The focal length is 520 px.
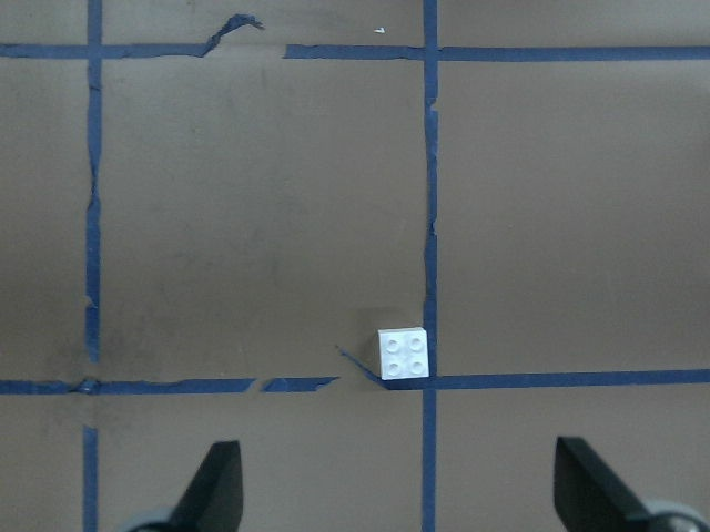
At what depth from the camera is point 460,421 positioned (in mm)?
368

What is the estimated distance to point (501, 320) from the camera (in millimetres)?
369

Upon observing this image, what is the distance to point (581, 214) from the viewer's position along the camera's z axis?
37.2cm

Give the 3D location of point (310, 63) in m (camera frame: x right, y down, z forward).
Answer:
(-0.034, -0.144, 0.367)

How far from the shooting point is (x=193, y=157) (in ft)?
1.193

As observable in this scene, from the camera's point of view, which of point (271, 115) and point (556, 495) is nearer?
point (556, 495)

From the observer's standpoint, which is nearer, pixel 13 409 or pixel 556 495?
pixel 556 495

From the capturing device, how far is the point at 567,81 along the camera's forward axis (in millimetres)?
372

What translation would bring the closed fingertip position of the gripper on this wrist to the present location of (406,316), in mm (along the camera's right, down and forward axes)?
(23, -22, 207)

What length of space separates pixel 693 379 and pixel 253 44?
0.399 metres

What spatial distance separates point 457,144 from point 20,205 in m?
0.311

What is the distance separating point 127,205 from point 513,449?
324mm

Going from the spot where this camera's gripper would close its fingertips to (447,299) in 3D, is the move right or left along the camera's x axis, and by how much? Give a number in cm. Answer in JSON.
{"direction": "right", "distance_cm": 5.3}

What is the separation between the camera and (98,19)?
36.3 centimetres

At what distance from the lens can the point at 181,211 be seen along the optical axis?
36.3 cm

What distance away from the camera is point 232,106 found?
36.5cm

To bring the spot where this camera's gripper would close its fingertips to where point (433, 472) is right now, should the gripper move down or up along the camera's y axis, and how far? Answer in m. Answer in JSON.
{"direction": "down", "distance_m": 0.090}

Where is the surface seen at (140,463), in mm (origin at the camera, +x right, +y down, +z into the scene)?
(-152, 138, 360)

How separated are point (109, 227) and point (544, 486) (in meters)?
0.359

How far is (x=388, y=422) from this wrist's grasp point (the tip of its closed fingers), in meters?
0.213

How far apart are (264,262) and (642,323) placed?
276mm

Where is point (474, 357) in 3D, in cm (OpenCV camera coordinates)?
(8.3, 6.5, 36.9)

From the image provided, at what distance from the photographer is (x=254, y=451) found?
1.190ft

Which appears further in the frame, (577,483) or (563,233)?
(563,233)

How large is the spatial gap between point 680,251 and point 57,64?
0.465 metres
